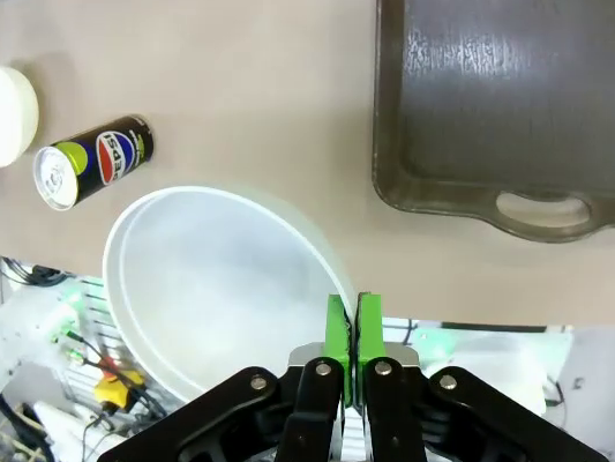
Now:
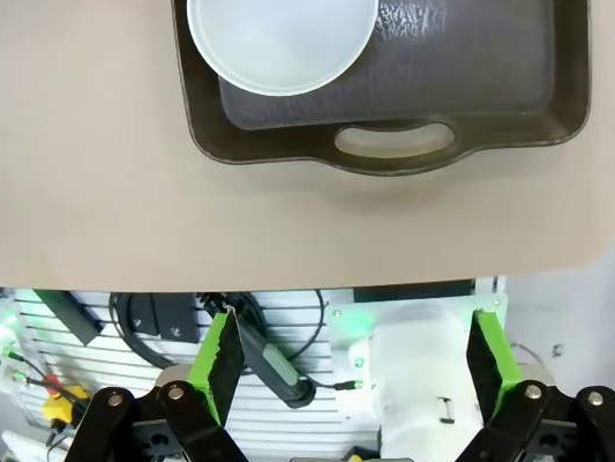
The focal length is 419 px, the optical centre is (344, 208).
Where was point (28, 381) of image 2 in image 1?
[84, 362]
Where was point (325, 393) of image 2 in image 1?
hidden
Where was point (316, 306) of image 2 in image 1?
[405, 327]
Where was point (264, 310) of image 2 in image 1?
hidden
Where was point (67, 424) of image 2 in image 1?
[120, 408]
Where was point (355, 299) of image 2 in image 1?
[442, 326]
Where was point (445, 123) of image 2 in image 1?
[584, 200]
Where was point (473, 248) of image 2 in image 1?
[576, 302]
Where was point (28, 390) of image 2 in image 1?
[78, 369]
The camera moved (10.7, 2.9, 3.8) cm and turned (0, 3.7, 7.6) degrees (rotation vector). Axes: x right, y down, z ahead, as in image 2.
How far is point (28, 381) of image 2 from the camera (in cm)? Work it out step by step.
In image 1: (84, 362)
Lens distortion: too large to triangulate
Depth by eye ≈ 57.8 cm
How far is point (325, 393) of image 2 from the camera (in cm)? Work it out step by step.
In image 1: hidden, so can't triangulate
Depth by eye ≈ 59.9 cm
